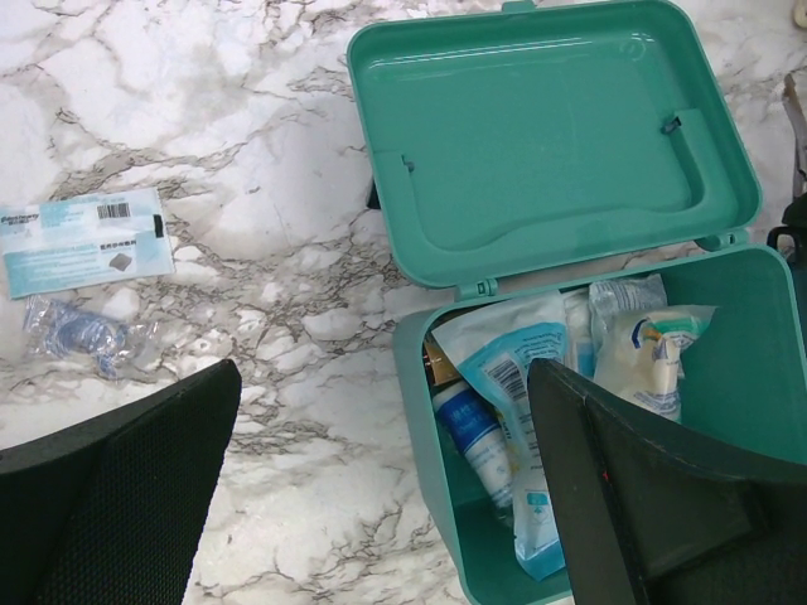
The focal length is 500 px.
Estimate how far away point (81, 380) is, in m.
0.324
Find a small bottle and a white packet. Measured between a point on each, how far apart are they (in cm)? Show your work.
Small bottle: at (477, 435), depth ≈ 32.2 cm
White packet: at (492, 343), depth ≈ 29.3 cm
Gap across the image ≈ 6.2 cm
Depth gap = 32.2 − 29.3 = 2.9 cm
Distance = √(gap across the image² + depth gap²) = √(6.2² + 2.9²) = 6.8 cm
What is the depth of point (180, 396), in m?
0.110
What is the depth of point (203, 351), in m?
0.337
